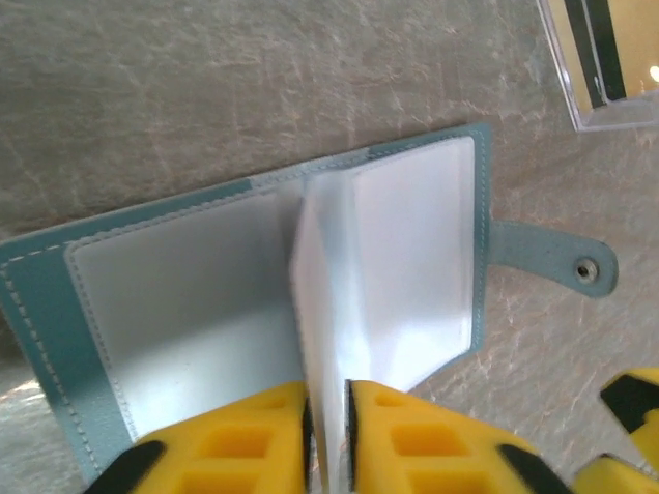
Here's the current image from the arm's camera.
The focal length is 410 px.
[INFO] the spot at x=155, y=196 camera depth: 99 millimeters
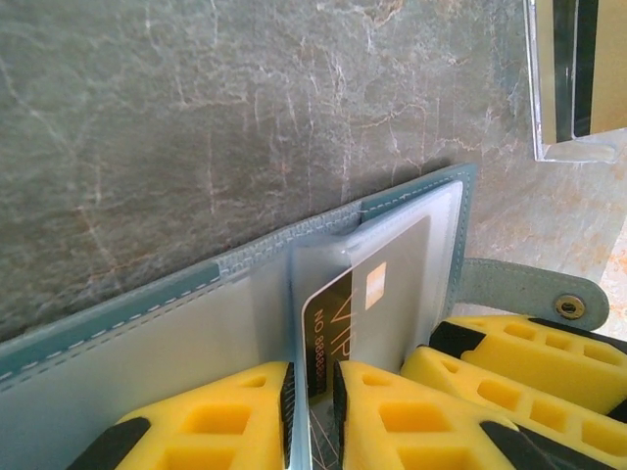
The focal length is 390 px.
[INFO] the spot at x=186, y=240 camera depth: 72 millimeters
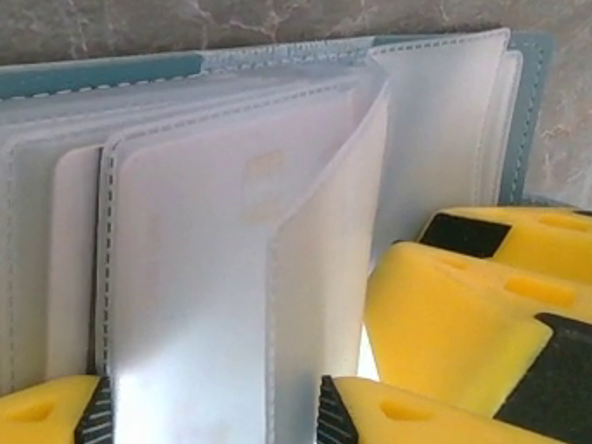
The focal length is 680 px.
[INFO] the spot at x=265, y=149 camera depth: 102 millimeters
